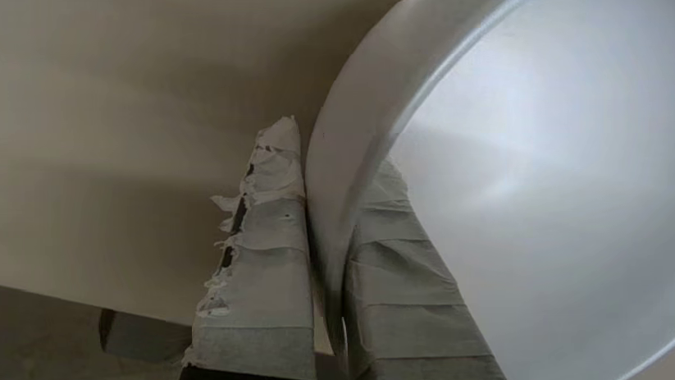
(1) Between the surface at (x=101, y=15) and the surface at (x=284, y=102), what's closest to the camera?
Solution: The nearer one is the surface at (x=101, y=15).
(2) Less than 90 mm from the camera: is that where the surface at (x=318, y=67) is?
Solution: no
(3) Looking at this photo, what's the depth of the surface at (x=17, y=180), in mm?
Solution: Looks like 157 mm.
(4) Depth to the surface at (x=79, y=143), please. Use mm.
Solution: I'd estimate 155 mm.
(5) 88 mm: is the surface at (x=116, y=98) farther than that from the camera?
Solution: yes
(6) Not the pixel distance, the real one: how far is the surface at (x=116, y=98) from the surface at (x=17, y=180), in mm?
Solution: Just about 43 mm.
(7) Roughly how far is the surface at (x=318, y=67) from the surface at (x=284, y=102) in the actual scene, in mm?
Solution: My estimate is 15 mm.
